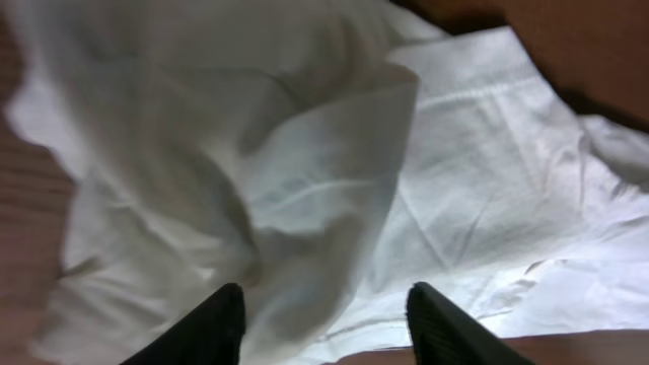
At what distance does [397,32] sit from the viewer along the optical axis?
119mm

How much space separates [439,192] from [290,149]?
0.062m

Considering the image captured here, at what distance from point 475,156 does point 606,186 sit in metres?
0.064

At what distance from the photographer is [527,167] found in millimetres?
137

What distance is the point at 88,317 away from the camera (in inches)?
4.62

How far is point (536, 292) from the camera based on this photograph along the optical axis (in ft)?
0.717

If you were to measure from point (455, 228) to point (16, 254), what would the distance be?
0.578ft

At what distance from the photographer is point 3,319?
14.4cm

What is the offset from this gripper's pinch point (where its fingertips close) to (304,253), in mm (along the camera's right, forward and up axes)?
(-7, 16, 10)

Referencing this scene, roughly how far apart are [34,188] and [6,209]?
1.4cm

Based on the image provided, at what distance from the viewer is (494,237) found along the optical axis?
0.444 feet

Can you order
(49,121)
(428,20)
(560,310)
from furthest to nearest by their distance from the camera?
1. (560,310)
2. (428,20)
3. (49,121)

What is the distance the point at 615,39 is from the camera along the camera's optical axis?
5.88 inches

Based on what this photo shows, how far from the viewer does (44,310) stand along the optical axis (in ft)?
0.480

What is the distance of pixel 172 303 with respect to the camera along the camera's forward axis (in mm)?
127

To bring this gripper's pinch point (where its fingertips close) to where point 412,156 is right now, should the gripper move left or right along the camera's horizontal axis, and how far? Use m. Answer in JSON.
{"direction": "right", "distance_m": 0.033}

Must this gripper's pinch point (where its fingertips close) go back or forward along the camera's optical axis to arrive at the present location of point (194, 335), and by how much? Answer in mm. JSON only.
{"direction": "back", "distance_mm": 32}

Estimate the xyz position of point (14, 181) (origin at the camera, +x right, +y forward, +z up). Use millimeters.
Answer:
(-114, 118, 0)

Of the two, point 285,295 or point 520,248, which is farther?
point 520,248

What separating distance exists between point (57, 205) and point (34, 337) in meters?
0.047

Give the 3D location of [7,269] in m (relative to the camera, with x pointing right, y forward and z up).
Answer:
(-0.131, 0.133, -0.035)

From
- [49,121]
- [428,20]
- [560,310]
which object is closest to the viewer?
[49,121]

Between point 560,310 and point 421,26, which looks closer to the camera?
point 421,26

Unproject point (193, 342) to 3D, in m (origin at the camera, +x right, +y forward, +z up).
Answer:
(-0.026, 0.062, -0.030)

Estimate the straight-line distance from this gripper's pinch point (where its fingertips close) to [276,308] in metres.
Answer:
0.025

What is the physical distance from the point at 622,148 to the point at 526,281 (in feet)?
0.309
